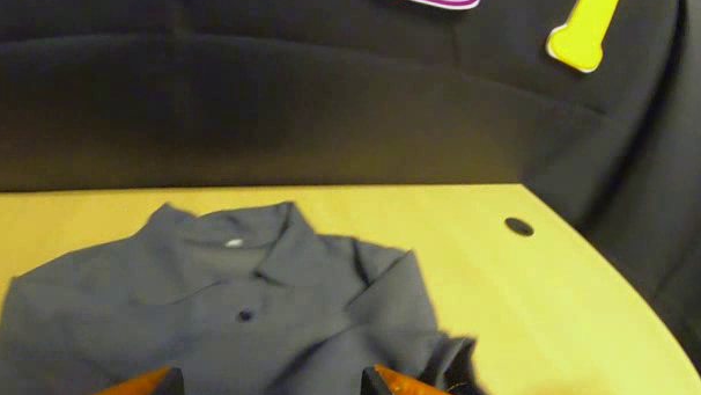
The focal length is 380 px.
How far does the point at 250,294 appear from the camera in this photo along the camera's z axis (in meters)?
0.350

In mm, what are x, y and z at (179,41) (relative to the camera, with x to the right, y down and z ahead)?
(-159, -178, 306)

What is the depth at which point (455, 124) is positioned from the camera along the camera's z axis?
0.508m

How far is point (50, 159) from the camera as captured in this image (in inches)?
13.92

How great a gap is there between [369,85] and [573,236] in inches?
18.20

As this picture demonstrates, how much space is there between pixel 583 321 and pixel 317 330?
0.349 metres

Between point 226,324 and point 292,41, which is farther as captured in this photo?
point 292,41

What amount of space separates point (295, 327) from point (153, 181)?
0.295 metres

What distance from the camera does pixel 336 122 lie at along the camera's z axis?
0.450m

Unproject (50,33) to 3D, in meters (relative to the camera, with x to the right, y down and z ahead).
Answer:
(-0.278, -0.191, 0.238)

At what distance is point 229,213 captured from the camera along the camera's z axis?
1.455 ft

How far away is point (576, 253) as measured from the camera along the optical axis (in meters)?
0.530

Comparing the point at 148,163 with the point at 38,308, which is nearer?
the point at 38,308

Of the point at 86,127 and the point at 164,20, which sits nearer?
the point at 164,20

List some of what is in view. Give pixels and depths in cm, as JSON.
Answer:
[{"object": "wooden table", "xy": [578, 330], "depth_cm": 37.6}, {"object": "grey shirt", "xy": [253, 341], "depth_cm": 30.1}]

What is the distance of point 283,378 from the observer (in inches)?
10.47

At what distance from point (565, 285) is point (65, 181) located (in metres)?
0.712

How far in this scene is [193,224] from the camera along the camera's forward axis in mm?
409
